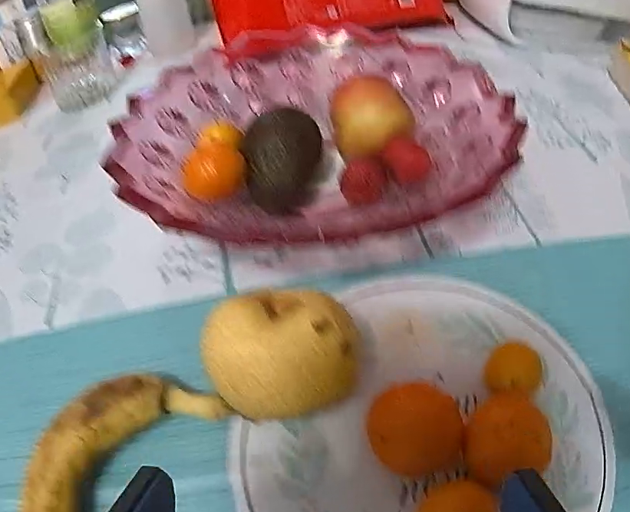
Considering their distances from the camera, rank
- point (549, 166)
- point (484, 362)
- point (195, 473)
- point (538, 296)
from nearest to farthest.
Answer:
1. point (195, 473)
2. point (484, 362)
3. point (538, 296)
4. point (549, 166)

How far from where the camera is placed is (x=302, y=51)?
395mm

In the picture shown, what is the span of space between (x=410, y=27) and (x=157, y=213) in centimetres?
47.7

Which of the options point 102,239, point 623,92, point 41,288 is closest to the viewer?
point 41,288

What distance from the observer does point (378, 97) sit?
0.312 m

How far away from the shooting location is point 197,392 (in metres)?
0.240

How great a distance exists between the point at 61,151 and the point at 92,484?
1.123 feet

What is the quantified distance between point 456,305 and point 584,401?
0.095 meters

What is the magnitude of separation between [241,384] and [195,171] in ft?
0.488

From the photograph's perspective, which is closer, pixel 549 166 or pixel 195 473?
pixel 195 473

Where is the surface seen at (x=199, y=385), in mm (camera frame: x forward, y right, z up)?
(243, -63, -68)

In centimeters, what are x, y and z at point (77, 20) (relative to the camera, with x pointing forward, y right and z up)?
(49.6, -29.8, 31.6)

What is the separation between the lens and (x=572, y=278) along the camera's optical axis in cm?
28.0

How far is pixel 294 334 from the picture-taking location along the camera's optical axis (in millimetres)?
194

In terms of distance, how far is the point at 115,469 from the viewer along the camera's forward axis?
212mm

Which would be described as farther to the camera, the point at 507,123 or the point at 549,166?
the point at 549,166

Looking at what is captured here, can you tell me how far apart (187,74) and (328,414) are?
0.294m

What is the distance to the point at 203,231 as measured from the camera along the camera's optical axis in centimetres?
22.4

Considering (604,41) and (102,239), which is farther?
(604,41)

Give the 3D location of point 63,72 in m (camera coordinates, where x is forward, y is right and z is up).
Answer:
(0.441, -0.273, 0.215)

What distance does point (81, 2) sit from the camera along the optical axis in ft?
1.602

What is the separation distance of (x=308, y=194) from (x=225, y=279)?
0.087 metres

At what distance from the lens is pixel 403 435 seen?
184 millimetres
